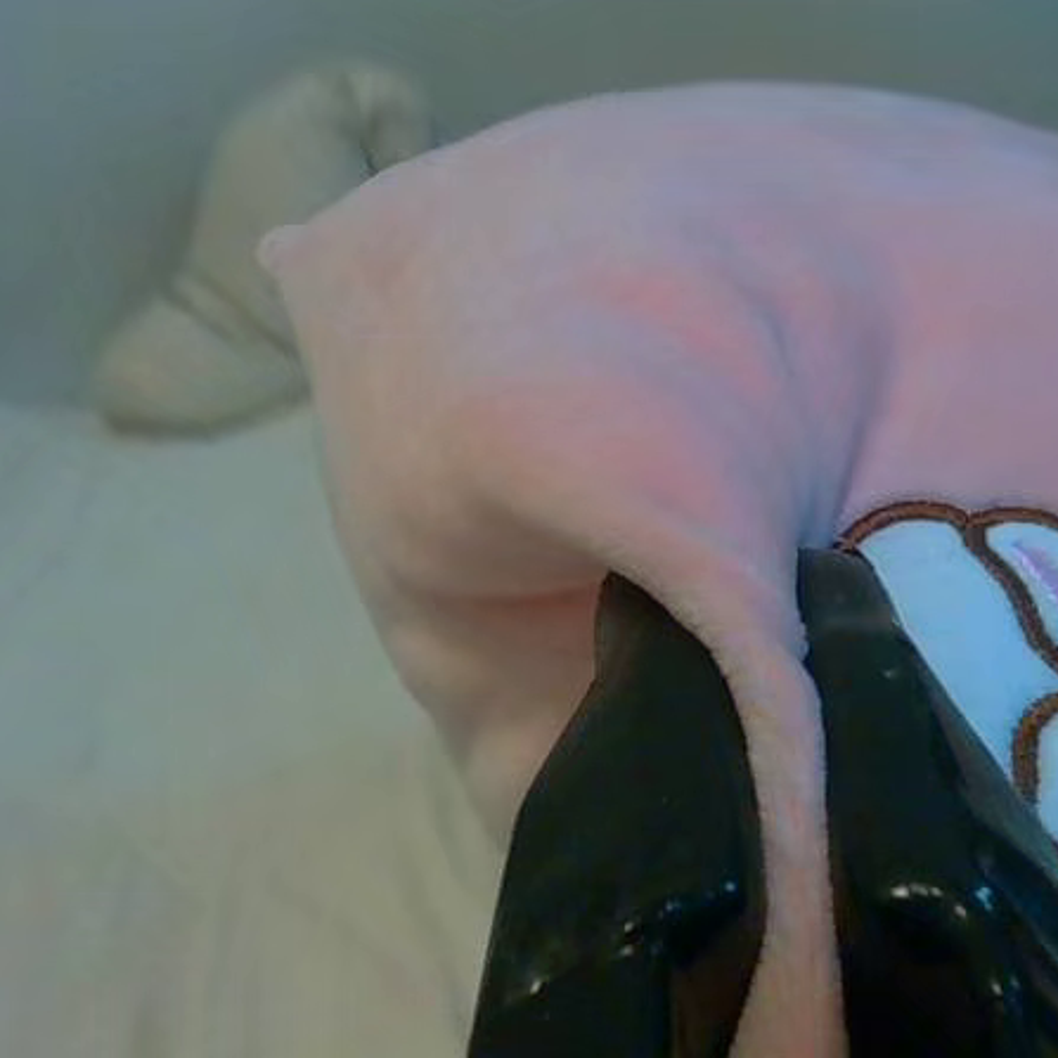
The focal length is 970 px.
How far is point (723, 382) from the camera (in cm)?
9.5
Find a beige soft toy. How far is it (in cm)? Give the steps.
Location: (202, 360)
Opposite edges: (172, 430), (371, 64)
Size in pixels = √((371 - 172)² + (430 - 64)²) = 417 px
True size ≈ 37.3 cm
Depth = focal length × true size / size in pixels = 970 × 37.3 / 417 = 86.8 cm
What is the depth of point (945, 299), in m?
0.132
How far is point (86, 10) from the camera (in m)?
0.860
